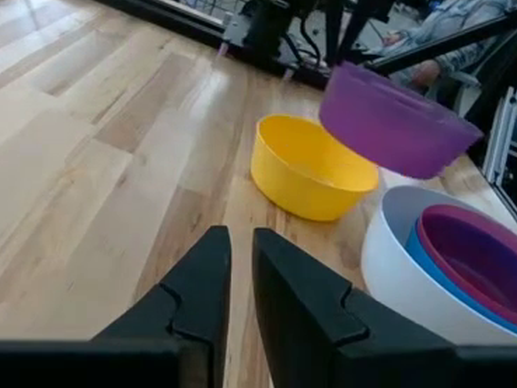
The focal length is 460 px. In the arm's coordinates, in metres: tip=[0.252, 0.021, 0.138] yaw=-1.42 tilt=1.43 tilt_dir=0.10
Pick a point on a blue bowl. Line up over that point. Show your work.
Blue bowl: pixel (481, 306)
Spot straight below the gripper: below the picture
Gap right in the picture ≈ 0.203 m
Gap up in the picture ≈ 0.127 m
Picture right, in the arm's axes = (cos(yaw), sin(yaw)) = (cos(-1.42), sin(-1.42)) = (0.150, -0.989)
Picture up, in the arm's axes = (-sin(yaw), cos(yaw)) = (0.989, 0.150)
Move = gap right * picture right + gap up * picture up = 0.203 * (0.150, -0.989) + 0.127 * (0.989, 0.150) = (0.156, -0.182) m
Goal = tip + move = (0.252, 0.021) + (0.156, -0.182) = (0.408, -0.161) m
Length of the move = sqrt(0.156^2 + (-0.182)^2) = 0.240 m
Lined up to begin with (within 0.02 m)? 0.240 >= 0.02, so no
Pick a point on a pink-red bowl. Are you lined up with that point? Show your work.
Pink-red bowl: pixel (493, 258)
Spot straight below the gripper: below the picture
Gap right in the picture ≈ 0.280 m
Gap up in the picture ≈ 0.217 m
Picture right, in the arm's axes = (cos(yaw), sin(yaw)) = (cos(-1.42), sin(-1.42)) = (0.150, -0.989)
Picture up, in the arm's axes = (-sin(yaw), cos(yaw)) = (0.989, 0.150)
Move = gap right * picture right + gap up * picture up = 0.280 * (0.150, -0.989) + 0.217 * (0.989, 0.150) = (0.257, -0.244) m
Goal = tip + move = (0.252, 0.021) + (0.257, -0.244) = (0.509, -0.223) m
Length of the move = sqrt(0.257^2 + (-0.244)^2) = 0.354 m
Lined up (within 0.02 m)? 0.354 >= 0.02, so no
